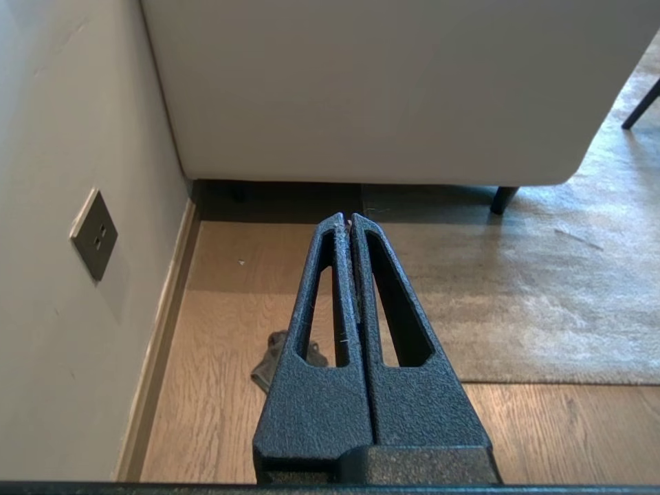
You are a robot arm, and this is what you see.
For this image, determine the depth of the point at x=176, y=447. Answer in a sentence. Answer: The distance from the camera to the point at x=176, y=447 is 73.2 centimeters.
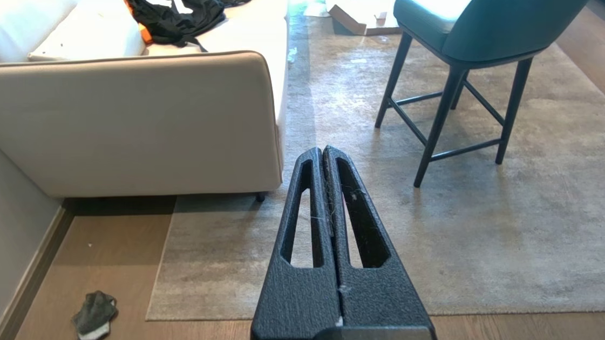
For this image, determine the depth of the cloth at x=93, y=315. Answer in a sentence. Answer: The distance from the camera to the cloth at x=93, y=315 is 105.9 centimeters.
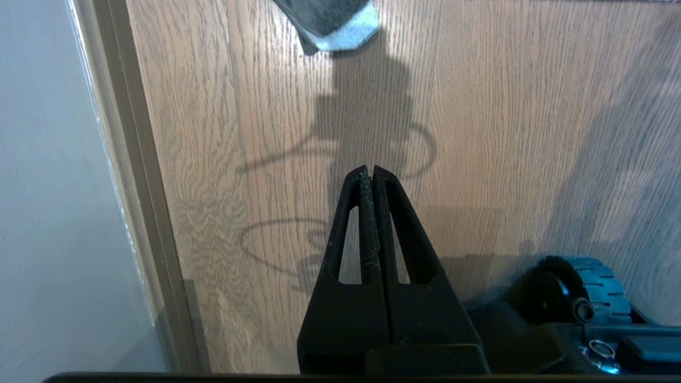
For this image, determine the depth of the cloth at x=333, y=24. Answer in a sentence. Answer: The distance from the camera to the cloth at x=333, y=24 is 38.1 centimeters.
